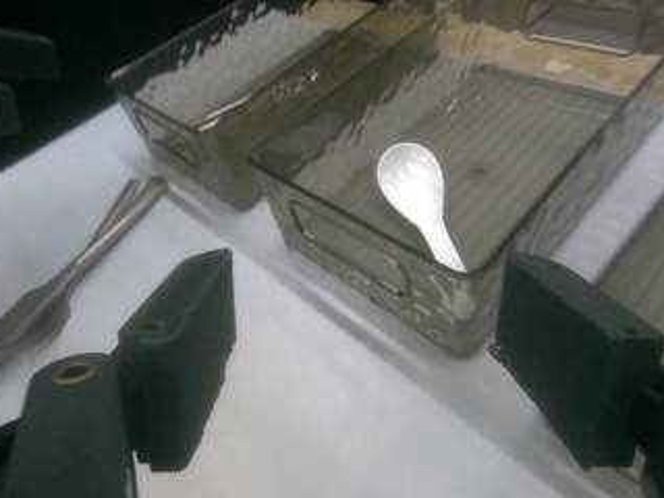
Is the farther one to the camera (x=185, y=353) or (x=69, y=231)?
(x=69, y=231)

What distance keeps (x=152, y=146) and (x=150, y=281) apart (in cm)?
13.9

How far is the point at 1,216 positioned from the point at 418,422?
1.337 feet

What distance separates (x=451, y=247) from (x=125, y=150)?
335 millimetres

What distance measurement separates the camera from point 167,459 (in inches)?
2.73

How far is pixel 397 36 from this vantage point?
377mm

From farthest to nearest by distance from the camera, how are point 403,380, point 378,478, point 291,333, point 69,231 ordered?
point 69,231 → point 291,333 → point 403,380 → point 378,478

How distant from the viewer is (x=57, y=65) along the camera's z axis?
0.277 meters

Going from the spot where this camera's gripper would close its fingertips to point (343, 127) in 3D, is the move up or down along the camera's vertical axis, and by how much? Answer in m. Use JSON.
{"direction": "up", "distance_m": 0.090}

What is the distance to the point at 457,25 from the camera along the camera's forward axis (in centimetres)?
35.2

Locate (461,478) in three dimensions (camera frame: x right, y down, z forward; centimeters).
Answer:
(5.8, 10.3, 20.3)

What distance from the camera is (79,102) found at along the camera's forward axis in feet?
1.686

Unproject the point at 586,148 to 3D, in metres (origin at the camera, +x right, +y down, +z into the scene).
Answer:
(0.119, -0.047, 0.212)

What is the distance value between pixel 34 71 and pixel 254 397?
0.790 ft

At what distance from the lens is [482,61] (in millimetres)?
403

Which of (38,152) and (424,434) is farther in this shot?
(38,152)

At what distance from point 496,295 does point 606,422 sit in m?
0.147

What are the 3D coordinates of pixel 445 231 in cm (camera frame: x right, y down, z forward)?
(6.9, -1.1, 27.6)

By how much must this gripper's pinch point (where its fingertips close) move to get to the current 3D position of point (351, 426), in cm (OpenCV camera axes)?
(0.3, 8.3, 11.4)

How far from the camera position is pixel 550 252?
0.838 ft

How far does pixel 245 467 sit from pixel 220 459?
0.58 inches

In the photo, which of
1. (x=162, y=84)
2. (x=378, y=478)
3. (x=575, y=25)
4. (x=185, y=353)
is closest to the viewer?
(x=185, y=353)

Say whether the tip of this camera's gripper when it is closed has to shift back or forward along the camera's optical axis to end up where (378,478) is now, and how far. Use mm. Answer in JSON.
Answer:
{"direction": "forward", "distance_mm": 96}

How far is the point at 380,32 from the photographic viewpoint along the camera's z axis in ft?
1.194

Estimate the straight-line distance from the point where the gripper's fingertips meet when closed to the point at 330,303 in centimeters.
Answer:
16.6

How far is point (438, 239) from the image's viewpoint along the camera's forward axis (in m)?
0.272

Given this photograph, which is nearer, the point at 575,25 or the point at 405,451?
the point at 405,451
